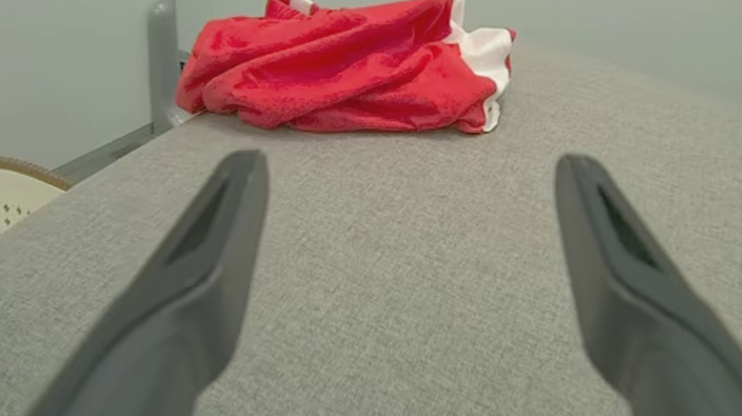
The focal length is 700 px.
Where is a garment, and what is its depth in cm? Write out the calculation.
Location: (379, 66)
Edges: (192, 54), (510, 57)
Apparent size = √((510 - 192)² + (57 - 54)²) = 318 px
Actual size ≈ 20.2 cm
Depth = focal length · actual size / apparent size = 700 · 20.2 / 318 = 44.5 cm
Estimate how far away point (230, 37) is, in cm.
44.3
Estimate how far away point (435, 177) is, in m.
0.386
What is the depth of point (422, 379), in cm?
27.3
